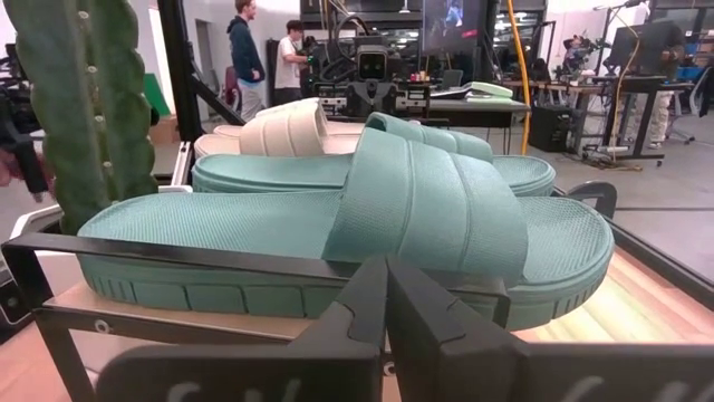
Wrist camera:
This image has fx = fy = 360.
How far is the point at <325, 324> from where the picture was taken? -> Close to 6.4 cm.
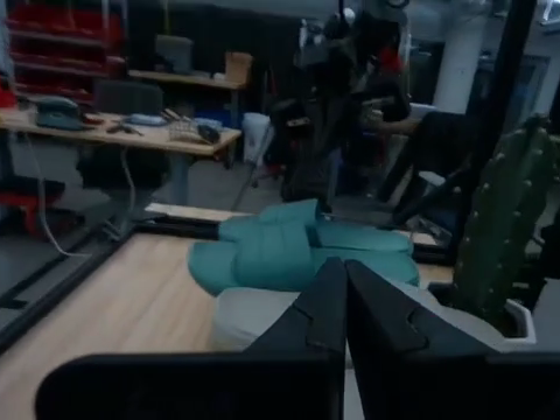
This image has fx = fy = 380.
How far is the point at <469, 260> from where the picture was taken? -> Close to 40.4 cm.
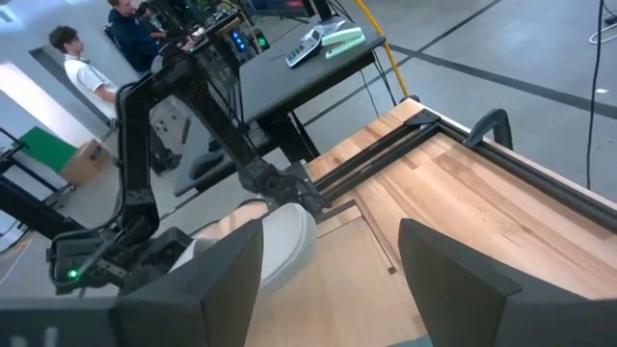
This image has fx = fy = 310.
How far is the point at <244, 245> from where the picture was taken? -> Close to 8.2 cm.
